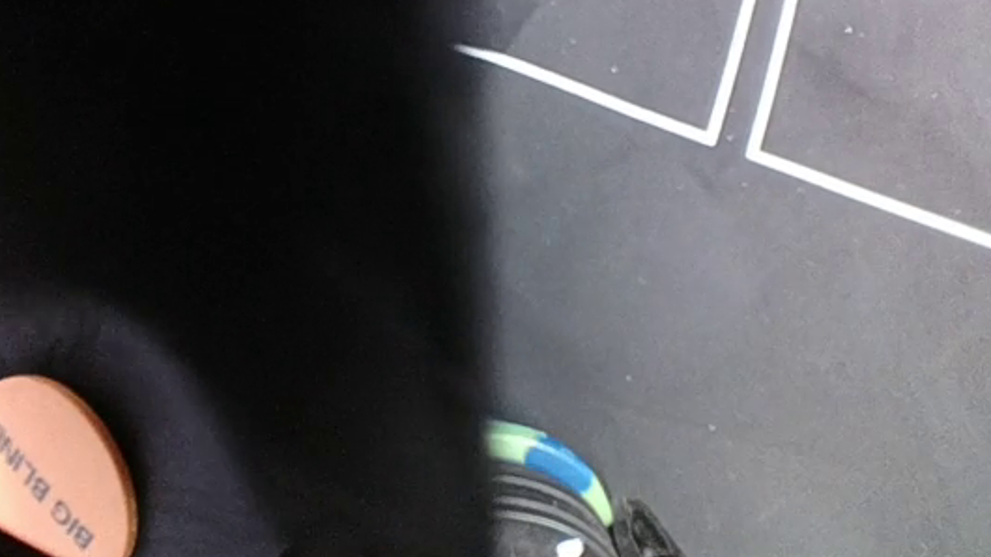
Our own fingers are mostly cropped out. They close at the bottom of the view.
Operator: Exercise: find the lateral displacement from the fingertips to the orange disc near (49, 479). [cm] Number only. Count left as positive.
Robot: 9.0
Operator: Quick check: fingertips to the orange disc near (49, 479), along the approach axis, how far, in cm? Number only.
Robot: 0.7
